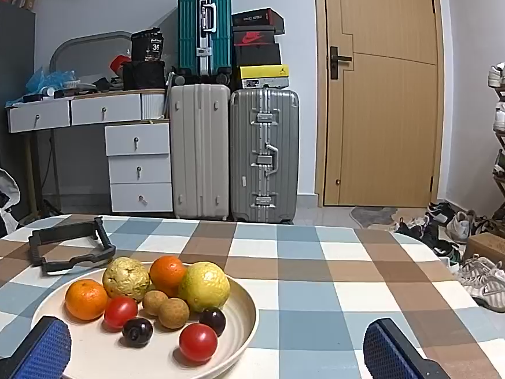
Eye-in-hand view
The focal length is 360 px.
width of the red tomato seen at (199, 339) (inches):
1.1
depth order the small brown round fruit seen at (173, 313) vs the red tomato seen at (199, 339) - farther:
small brown round fruit
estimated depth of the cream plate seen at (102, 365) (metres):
0.259
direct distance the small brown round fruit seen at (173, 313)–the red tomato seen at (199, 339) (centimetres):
4.9
